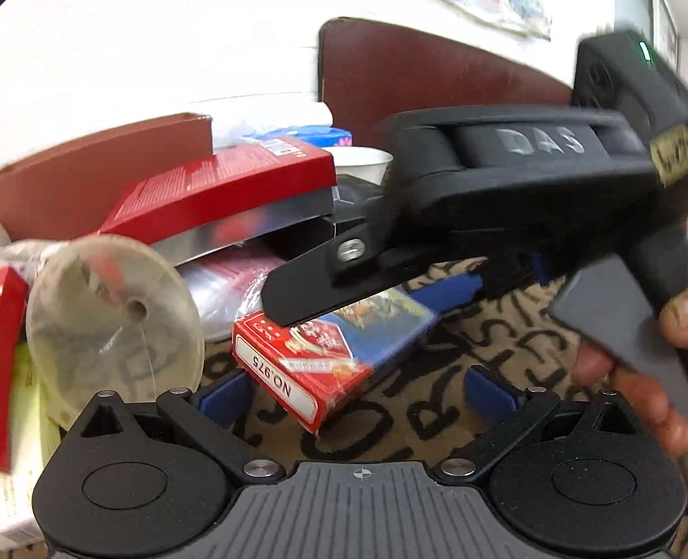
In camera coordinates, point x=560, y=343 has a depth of 164 mm.
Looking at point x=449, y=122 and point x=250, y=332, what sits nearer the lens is point x=449, y=122.
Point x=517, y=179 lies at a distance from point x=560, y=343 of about 149 mm.
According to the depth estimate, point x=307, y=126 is 423 mm from the camera.
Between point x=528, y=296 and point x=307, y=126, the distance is 356 mm.
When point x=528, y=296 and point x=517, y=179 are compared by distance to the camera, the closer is point x=517, y=179.
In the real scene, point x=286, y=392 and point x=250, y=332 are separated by 31 mm, point to point.
